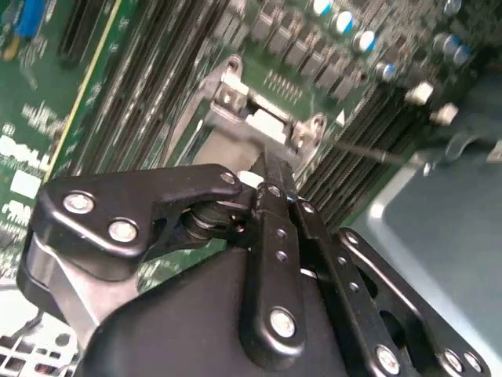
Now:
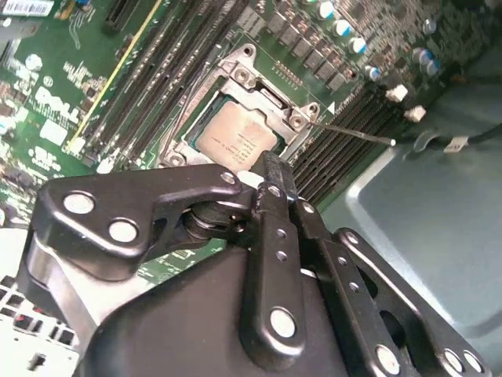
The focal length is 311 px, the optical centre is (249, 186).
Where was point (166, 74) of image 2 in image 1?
[140, 105]
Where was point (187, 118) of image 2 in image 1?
[172, 152]
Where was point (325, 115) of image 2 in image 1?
[334, 127]
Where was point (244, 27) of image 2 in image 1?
[224, 38]
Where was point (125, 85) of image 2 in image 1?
[95, 123]
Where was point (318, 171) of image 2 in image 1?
[332, 192]
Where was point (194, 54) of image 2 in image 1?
[169, 77]
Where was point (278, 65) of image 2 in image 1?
[270, 77]
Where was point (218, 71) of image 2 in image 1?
[200, 93]
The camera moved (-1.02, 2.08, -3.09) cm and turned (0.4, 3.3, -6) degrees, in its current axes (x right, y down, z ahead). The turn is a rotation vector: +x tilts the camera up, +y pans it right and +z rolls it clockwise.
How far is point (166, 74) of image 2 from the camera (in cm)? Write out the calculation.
In image 1: (140, 105)
Lens distortion: small
Corrected for the turn = (140, 105) rotated by (-0.4, -3.3, 6) degrees = (129, 93)
Disparity in x = 129 - 166 = -37 px
Pixels from centre = 129 - 249 = -120 px
Depth = (focal length * move right - pixels from centre * move ahead) / disparity = (311 * (-1.02) - (-120) * (-3.09)) / (-37) = (-317.22 - 370.8) / (-37) = -688.02 / (-37) = 18.6 cm
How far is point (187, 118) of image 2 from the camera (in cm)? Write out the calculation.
In image 1: (172, 152)
Lens distortion: small
Corrected for the turn = (172, 152) rotated by (-0.4, -3.3, 6) degrees = (157, 145)
Disparity in x = 157 - 187 = -30 px
Pixels from centre = 157 - 249 = -92 px
Depth = (focal length * move right - pixels from centre * move ahead) / disparity = (311 * (-1.02) - (-92) * (-3.09)) / (-30) = (-317.22 - 284.28) / (-30) = -601.5 / (-30) = 20.1 cm
